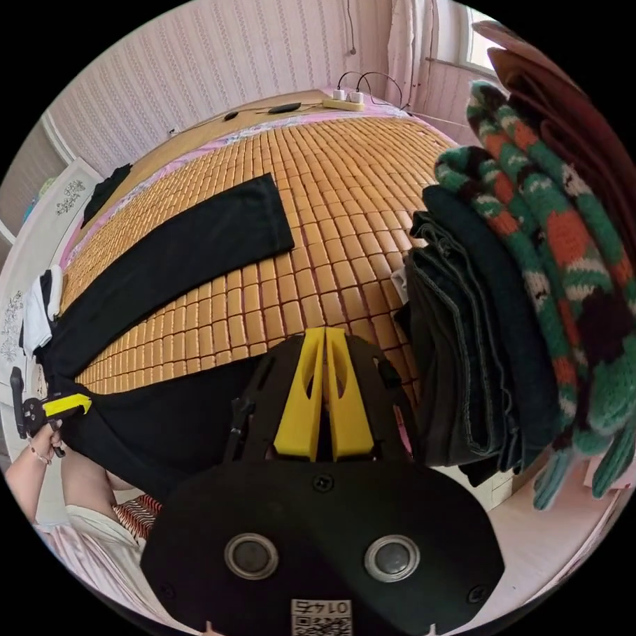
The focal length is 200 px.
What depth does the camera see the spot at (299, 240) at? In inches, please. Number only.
10.0

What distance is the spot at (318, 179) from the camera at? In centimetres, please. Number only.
30.5

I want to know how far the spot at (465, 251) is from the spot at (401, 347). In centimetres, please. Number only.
11.4

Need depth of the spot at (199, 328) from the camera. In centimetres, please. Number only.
22.7

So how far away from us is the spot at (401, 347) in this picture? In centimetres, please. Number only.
18.9

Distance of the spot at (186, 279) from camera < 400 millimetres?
Yes.

